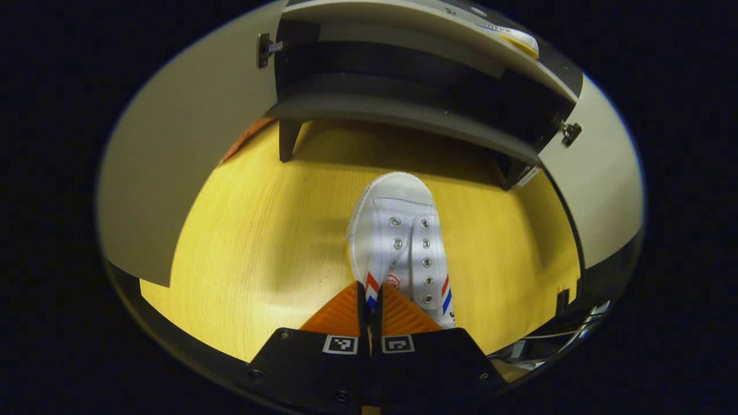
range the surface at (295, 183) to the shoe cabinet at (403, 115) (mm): 184
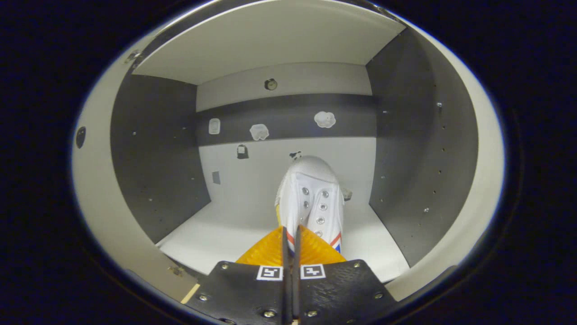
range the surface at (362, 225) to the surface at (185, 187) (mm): 445
